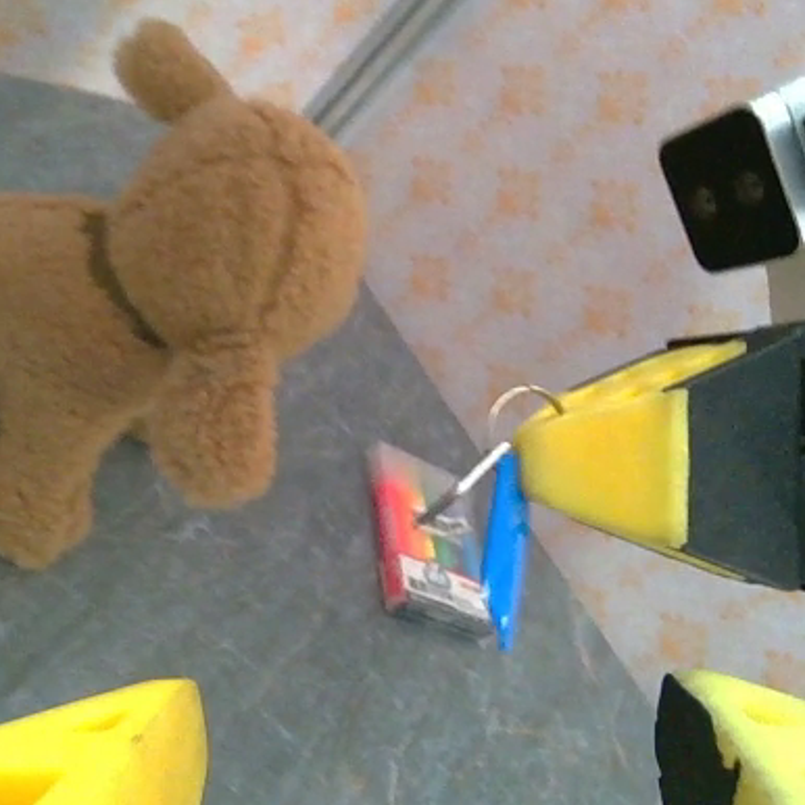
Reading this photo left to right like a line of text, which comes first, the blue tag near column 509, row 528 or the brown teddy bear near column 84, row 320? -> The brown teddy bear.
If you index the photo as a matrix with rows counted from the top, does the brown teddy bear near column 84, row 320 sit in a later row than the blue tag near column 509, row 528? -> No.
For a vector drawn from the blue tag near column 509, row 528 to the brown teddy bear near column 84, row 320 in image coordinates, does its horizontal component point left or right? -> Left.
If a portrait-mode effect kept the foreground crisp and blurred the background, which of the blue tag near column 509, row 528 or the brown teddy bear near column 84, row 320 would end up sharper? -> The blue tag.
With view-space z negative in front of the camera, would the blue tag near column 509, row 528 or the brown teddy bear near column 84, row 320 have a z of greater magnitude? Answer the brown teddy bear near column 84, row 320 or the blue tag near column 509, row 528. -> The brown teddy bear.
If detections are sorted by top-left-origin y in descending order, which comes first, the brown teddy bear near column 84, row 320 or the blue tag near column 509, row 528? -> The blue tag.
